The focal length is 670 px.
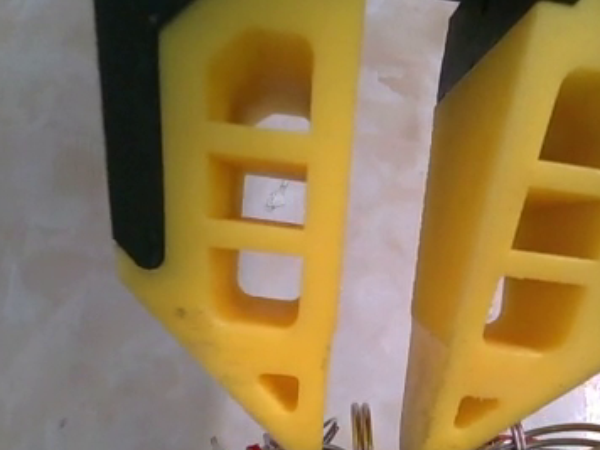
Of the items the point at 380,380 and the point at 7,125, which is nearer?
the point at 380,380

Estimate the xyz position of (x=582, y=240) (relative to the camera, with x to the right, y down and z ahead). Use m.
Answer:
(0.034, 0.002, 0.077)

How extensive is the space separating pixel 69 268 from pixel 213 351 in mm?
193

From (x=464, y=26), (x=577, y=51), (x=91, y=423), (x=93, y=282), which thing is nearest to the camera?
(x=577, y=51)

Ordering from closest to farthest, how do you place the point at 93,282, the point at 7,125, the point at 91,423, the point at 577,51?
the point at 577,51
the point at 91,423
the point at 93,282
the point at 7,125

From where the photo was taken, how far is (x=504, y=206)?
0.236ft

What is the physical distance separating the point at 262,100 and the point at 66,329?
185mm

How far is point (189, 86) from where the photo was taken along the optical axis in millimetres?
71

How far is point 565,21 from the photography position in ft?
0.214

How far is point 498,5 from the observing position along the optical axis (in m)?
0.083

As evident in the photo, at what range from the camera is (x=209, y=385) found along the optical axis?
23.6cm

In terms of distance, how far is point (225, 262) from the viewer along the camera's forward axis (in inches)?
3.28

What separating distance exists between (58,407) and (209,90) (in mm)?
195

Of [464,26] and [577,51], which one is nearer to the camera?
[577,51]

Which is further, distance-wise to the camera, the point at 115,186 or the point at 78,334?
the point at 78,334

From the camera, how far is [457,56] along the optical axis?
0.105 metres

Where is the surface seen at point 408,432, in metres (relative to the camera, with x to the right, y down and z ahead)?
(0.016, 0.030, 0.093)

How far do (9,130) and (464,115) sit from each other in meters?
0.242

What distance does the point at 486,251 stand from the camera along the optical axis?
0.074 m

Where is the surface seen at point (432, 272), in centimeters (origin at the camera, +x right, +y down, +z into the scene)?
(1.9, 0.7, 9.5)

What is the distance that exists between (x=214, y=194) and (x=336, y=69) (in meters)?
0.019

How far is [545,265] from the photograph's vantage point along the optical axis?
74mm
